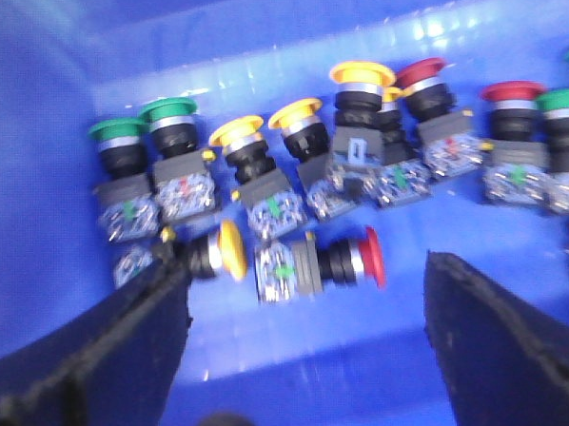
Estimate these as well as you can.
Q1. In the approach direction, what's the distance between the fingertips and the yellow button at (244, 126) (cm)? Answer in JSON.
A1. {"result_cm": 18.3}

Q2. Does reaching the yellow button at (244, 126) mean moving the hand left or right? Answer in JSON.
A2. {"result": "left"}

